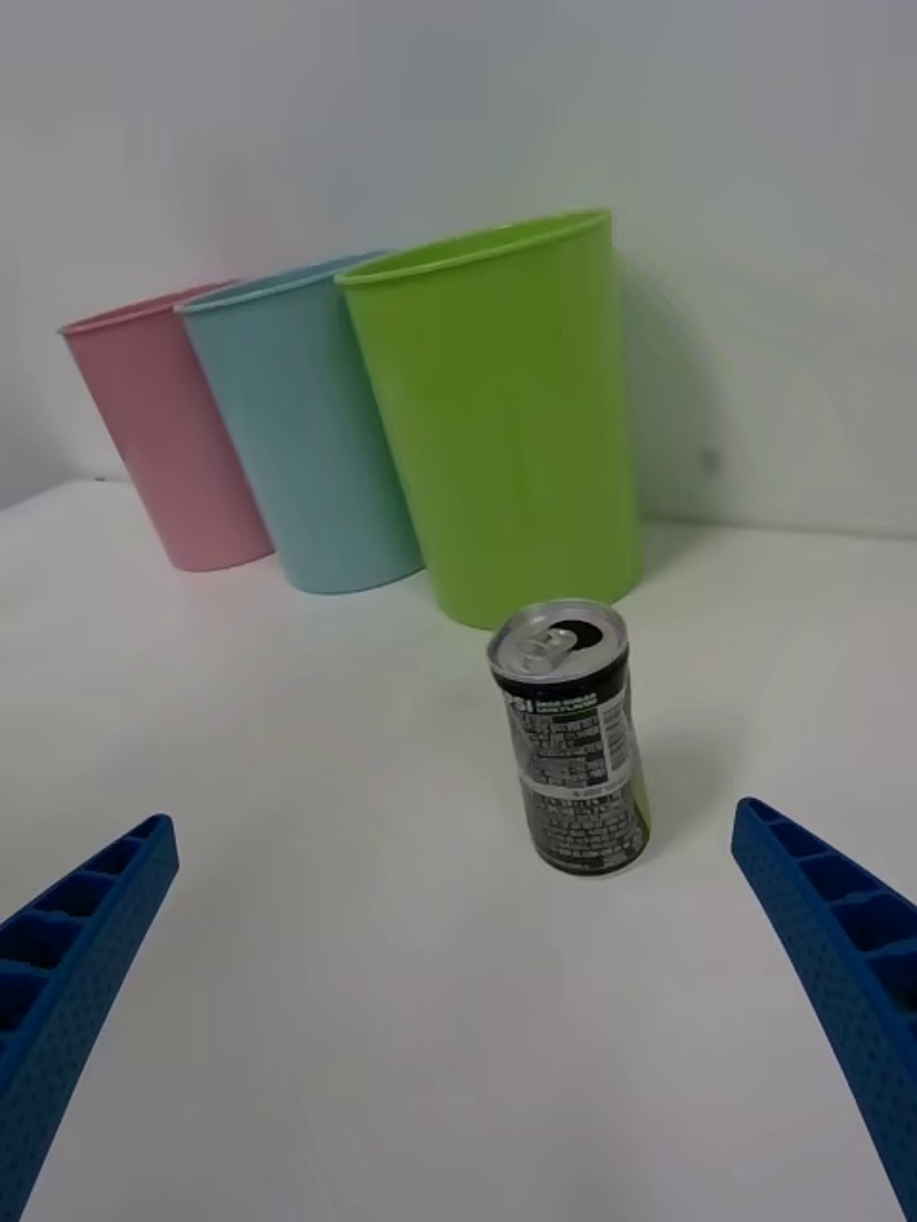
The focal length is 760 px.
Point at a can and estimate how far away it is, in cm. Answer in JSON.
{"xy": [566, 736], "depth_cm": 26.7}
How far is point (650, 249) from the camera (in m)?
0.465
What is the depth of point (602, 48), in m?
0.422
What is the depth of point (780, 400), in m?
0.472
